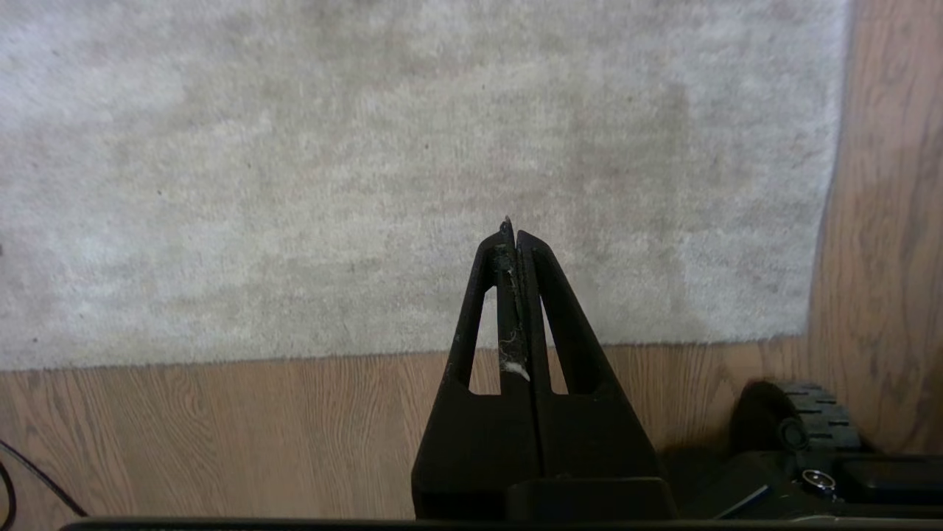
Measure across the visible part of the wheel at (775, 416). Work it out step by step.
Real size ≈ 12.7 cm
Endpoints: (732, 417), (848, 415)
Size in the image = √((848 - 732)² + (417 - 415)²) = 116 px
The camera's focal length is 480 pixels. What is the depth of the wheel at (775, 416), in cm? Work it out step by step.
Distance from the camera = focal length × real size / size in the image = 480 × 12.7 / 116 = 52.6 cm
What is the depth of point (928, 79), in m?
0.488
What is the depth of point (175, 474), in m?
0.663
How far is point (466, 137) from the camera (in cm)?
51.3
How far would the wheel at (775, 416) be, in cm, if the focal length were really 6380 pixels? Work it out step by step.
Distance from the camera = focal length × real size / size in the image = 6380 × 12.7 / 116 = 698.5 cm
